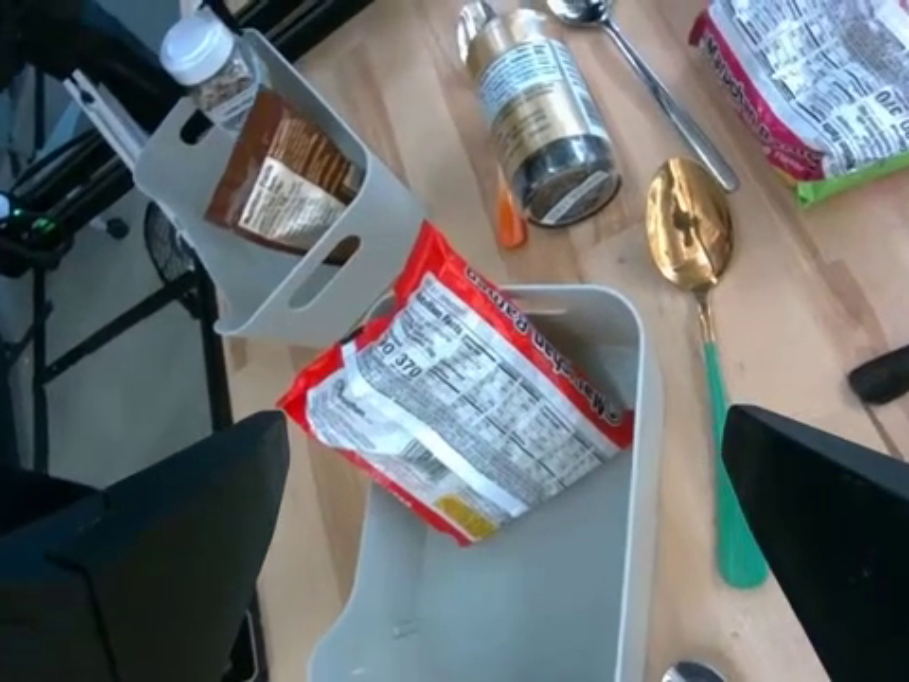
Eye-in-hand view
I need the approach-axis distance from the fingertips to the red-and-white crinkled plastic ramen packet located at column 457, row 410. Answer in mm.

about 149 millimeters

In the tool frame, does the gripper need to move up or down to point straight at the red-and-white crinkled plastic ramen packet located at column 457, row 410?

down

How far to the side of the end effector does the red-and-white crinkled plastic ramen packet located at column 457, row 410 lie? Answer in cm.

left by 1.3 centimeters

